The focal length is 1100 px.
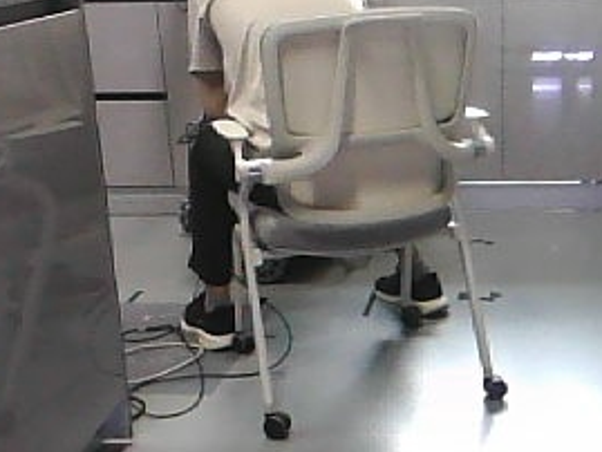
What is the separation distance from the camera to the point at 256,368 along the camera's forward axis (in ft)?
8.86

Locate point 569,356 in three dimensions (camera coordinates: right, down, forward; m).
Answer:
(0.647, 0.317, 2.618)

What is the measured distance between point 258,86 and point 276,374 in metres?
0.69

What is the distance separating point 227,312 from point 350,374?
0.42m

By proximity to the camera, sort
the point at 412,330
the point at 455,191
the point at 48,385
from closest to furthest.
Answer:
the point at 48,385, the point at 455,191, the point at 412,330

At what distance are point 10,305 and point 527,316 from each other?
152.8 centimetres

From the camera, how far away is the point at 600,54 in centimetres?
379.1

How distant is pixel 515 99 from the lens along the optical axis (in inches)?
153.30

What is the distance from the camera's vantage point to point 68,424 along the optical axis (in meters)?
2.04

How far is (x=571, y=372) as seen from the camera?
2526 mm

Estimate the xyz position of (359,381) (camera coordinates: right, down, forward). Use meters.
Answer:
(0.135, 0.366, 2.579)

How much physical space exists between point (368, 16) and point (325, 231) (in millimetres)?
446

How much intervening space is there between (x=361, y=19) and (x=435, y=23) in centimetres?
15.0

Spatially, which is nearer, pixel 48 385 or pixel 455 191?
pixel 48 385

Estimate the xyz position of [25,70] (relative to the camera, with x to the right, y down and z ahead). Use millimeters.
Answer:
(-441, -250, 1858)

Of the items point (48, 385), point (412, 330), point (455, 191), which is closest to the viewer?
point (48, 385)

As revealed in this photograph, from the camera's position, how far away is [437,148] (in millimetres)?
2237

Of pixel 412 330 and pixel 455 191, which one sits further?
pixel 412 330

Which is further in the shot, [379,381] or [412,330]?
[412,330]

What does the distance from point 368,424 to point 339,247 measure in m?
0.39

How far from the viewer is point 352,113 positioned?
217.8cm

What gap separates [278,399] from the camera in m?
2.51

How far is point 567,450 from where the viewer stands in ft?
7.06
